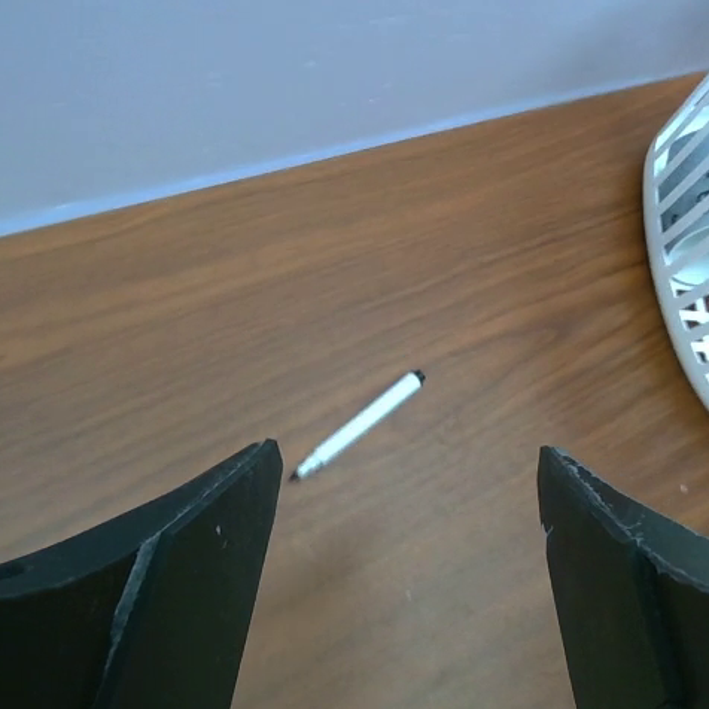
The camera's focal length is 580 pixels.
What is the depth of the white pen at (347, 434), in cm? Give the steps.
Actual span: about 8.7 cm
Edge pixels: (291, 480), (422, 374)
Apparent span = sqrt((422 - 291)^2 + (480 - 374)^2) = 169 px
Distance = focal length * actual span / apparent span = 580 * 8.7 / 169 = 29.9 cm
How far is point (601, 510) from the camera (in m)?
0.099
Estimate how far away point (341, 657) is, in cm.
26.8
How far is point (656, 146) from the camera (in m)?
0.388
